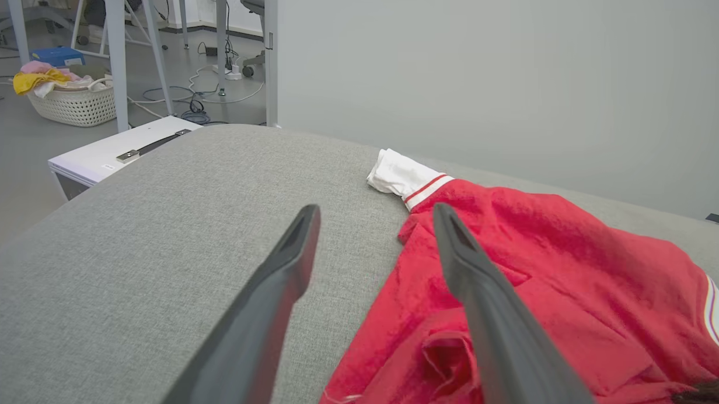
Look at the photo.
**Measure pixel <590, 246> to the laundry basket at <73, 99>, straight line. Use a full sentence.**
The 3D distance between pixel <590, 246> and the laundry basket at <73, 99> comes to 144.7 cm.

**camera to the laundry basket at <73, 99> distance pls
Use a full sentence.**
The z-distance from the camera to the laundry basket at <73, 99> is 94.4 cm.

**Say the depth of pixel <191, 271>. Use a full sentence.**
The estimated depth of pixel <191, 271> from the camera is 22.4 cm.

**What's the camera's distance to pixel <88, 59>? Use a full sentence.**
The camera sees pixel <88, 59> at a depth of 159.4 cm.

**As seen in the photo, which lies farther from the camera: pixel <597, 176> or pixel <378, 273>? Use a full sentence.**
Of pixel <597, 176> and pixel <378, 273>, the camera is farther from pixel <597, 176>.

**If I'm looking through this camera, how far away is pixel <537, 350>? Use a full sentence.**
Pixel <537, 350> lies at roughly 5.8 cm from the camera.

**Can you tell how far pixel <590, 246> is from the camera? Use a full sentence.**
The z-distance from the camera to pixel <590, 246> is 26.2 cm.

